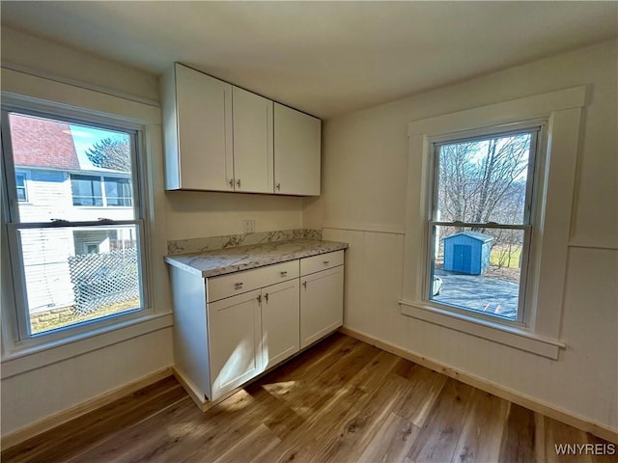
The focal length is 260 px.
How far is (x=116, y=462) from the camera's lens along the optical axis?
135 centimetres

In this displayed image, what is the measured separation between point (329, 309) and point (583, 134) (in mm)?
2136

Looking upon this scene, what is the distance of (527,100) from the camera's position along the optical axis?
161 centimetres

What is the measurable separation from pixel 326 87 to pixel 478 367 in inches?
93.8

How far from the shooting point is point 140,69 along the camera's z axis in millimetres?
1729

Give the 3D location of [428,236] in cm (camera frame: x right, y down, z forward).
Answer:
(97, 4, 210)

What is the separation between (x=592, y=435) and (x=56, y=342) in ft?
10.6

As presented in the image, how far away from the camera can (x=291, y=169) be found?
2379mm

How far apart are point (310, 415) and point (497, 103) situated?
7.80 feet

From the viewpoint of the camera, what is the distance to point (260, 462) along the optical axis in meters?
1.35

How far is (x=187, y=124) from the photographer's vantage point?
1696 millimetres

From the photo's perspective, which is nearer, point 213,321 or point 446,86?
point 213,321

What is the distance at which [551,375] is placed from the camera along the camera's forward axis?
64.7 inches

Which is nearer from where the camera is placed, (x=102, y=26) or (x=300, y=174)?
(x=102, y=26)

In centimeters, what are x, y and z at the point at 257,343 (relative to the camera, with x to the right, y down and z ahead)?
(-37, 81, 186)

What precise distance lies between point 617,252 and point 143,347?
3.03m

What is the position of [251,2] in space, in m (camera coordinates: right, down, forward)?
(-0.25, -1.02, 1.15)

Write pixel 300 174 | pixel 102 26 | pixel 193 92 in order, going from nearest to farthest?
1. pixel 102 26
2. pixel 193 92
3. pixel 300 174

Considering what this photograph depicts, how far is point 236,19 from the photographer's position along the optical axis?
125 cm

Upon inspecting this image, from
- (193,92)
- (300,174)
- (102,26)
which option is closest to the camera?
(102,26)

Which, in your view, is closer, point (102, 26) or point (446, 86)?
point (102, 26)

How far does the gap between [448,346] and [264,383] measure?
1.46 meters

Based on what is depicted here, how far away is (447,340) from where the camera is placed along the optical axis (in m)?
2.04
